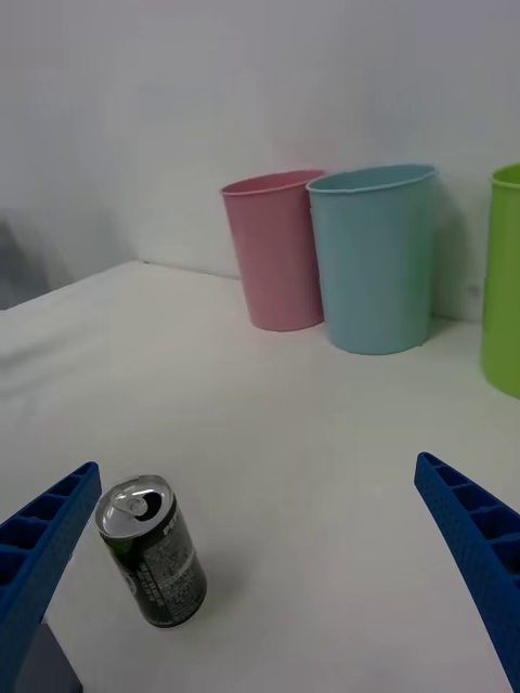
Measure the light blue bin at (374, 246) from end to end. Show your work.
Physical size ≈ 26.3 cm
Edges: (369, 168), (395, 351)
Size in pixels = sqrt((395 - 369)^2 + (351 - 168)^2) = 185 px
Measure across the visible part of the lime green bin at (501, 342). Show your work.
Physical size ≈ 23.4 cm
Edges: (501, 169), (501, 389)
Size in pixels = 389 - 169 = 220 px
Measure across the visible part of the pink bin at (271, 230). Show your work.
Physical size ≈ 26.3 cm
Edges: (271, 174), (271, 329)
Size in pixels = 329 - 174 = 155 px
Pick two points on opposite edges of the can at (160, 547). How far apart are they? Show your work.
Physical size ≈ 4.8 cm
Edges: (119, 568), (188, 534)
Size in pixels = sqrt((188 - 119)^2 + (568 - 534)^2) = 77 px
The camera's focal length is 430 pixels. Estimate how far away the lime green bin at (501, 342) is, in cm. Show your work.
Depth = focal length * physical size / size in pixels = 430 * 23.4 / 220 = 45.7 cm
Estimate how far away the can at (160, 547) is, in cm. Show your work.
Depth = focal length * physical size / size in pixels = 430 * 4.8 / 77 = 26.8 cm
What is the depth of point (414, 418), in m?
0.457
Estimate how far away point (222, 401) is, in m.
0.545
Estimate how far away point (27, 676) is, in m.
0.290
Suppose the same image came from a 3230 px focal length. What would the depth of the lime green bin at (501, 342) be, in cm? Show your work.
Depth = focal length * physical size / size in pixels = 3230 * 23.4 / 220 = 343.6 cm
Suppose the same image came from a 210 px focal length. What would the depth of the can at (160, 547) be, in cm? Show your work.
Depth = focal length * physical size / size in pixels = 210 * 4.8 / 77 = 13.1 cm
